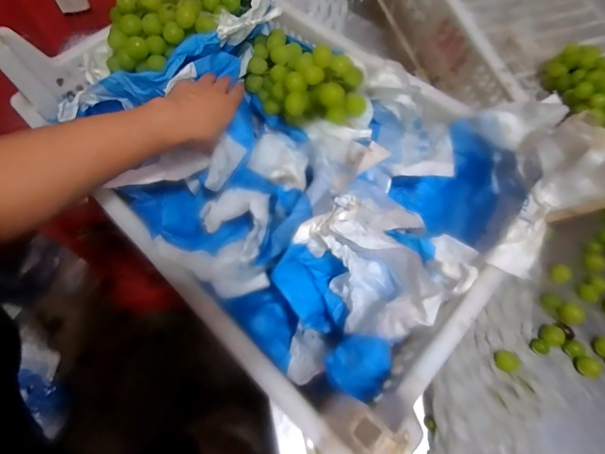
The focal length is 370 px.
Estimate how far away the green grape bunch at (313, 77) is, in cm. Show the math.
Edges: (248, 63), (367, 107)
Actual size ≈ 17.7 cm
Size in pixels = sqrt((367 - 248)^2 + (107 - 63)^2) = 127 px
Depth = focal length * actual size / size in pixels = 370 * 17.7 / 127 = 51.6 cm
